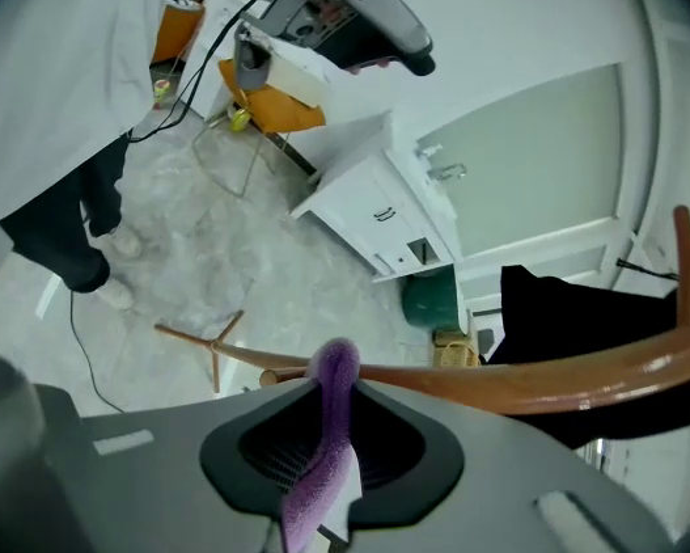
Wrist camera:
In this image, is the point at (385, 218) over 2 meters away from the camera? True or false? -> false
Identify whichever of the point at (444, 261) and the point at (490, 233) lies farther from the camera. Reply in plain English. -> Comparing the point at (490, 233) and the point at (444, 261), the more distant object is the point at (490, 233).
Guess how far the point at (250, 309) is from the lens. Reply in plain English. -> The depth at the point at (250, 309) is 0.94 meters.
